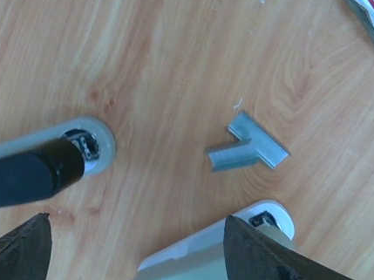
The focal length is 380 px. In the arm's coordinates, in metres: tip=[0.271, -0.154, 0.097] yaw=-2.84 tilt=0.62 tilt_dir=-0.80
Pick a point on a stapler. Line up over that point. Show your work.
Stapler: at (11, 172)
Where the gripper would land: (182, 162)
Offset right in the picture ≈ -0.076 m
Offset up in the picture ≈ 0.005 m, ignoring height (the point only appears below the landing spot because of the viewpoint)
Picture right, in the arm's axes = (cos(yaw), sin(yaw)) = (cos(-2.84), sin(-2.84)) = (-0.955, -0.297)
Picture up, in the arm's axes = (-sin(yaw), cos(yaw)) = (0.297, -0.955)
Move = offset right × picture right + offset up × picture up = -0.076 × (-0.955, -0.297) + 0.005 × (0.297, -0.955) = (0.074, 0.018) m
New position = tip + move = (0.271, -0.154) + (0.074, 0.018) = (0.345, -0.136) m
Distance to move = √(0.074² + 0.018²) = 0.076 m
Lined up before moving (within 0.02 m)? 0.076 ≥ 0.02, so no
